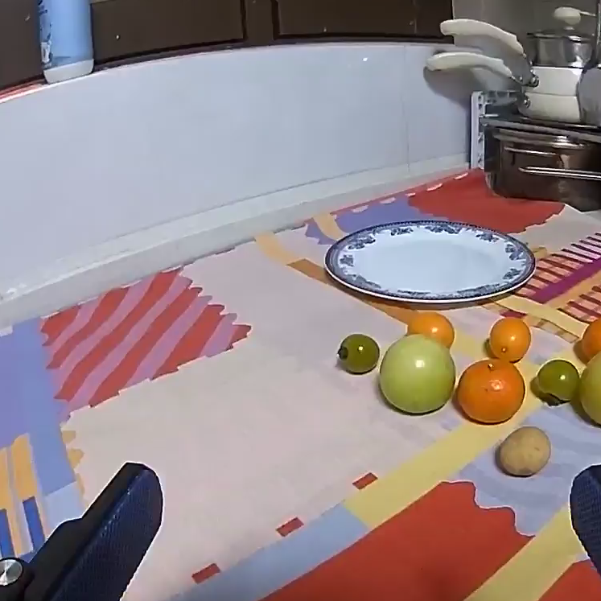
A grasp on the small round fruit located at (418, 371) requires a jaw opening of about 4.7 cm.
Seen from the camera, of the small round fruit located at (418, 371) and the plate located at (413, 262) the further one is the plate.
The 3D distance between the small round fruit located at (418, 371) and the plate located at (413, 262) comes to 24.7 cm.
